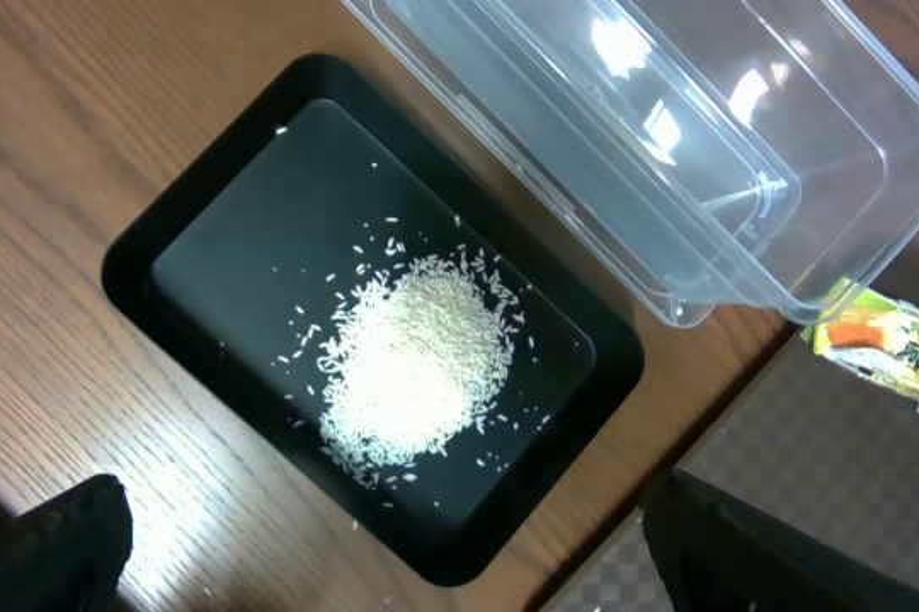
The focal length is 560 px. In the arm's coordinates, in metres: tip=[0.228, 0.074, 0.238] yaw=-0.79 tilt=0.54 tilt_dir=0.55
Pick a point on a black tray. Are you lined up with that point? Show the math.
Black tray: pixel (320, 167)
Spot straight below the gripper: (328, 388)
Offset right in the picture ≈ -0.007 m
Offset up in the picture ≈ 0.138 m
Picture right, in the arm's axes = (cos(yaw), sin(yaw)) = (cos(-0.79), sin(-0.79)) = (0.704, -0.710)
Picture up, in the arm's axes = (-sin(yaw), cos(yaw)) = (0.710, 0.704)
Move = offset right × picture right + offset up × picture up = -0.007 × (0.704, -0.710) + 0.138 × (0.710, 0.704) = (0.093, 0.102) m
Target = tip + move = (0.228, 0.074) + (0.093, 0.102) = (0.321, 0.176) m
Distance to move = √(0.093² + 0.102²) = 0.138 m
Lined up (within 0.02 m)? 0.138 ≥ 0.02, so no
